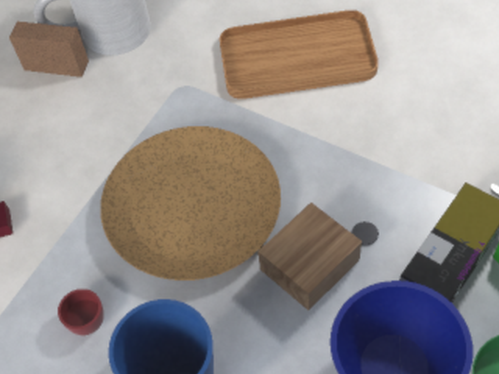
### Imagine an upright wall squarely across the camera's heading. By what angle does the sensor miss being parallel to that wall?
about 57 deg

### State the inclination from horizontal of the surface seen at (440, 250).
about 0 deg

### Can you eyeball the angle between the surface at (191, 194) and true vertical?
about 90 deg

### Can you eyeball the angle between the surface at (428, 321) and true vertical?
about 25 deg

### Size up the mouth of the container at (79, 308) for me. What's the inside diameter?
about 1.2 in

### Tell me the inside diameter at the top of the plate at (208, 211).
about 6.0 in

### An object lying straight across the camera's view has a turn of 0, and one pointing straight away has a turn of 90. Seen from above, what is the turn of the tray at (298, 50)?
about 8 deg

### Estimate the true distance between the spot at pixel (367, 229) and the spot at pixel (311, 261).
about 2.8 in

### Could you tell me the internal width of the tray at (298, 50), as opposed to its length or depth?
about 3.1 in

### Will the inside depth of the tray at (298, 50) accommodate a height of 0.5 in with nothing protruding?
no

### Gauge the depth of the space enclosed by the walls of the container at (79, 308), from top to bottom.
about 0.6 in

